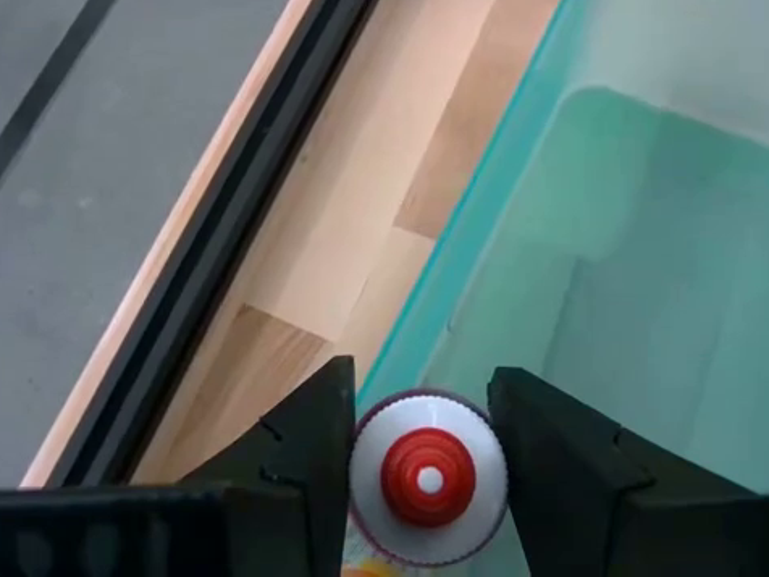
Q: Give the straight-line distance between the red cap and the tool tip. Answer in a sentence.
A: It measures 0.030 meters.
